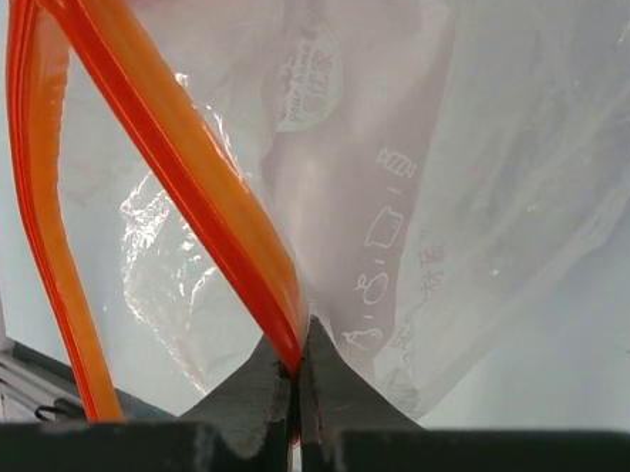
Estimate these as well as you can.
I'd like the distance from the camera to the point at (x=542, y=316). Approximately 0.330 m
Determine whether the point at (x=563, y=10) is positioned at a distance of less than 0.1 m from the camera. Nope
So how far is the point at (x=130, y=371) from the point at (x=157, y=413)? Approximately 0.057 m
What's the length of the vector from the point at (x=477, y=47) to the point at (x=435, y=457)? Approximately 0.292 m
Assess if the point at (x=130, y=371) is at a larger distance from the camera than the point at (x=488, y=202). Yep
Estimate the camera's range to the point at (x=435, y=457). Approximately 0.035 m
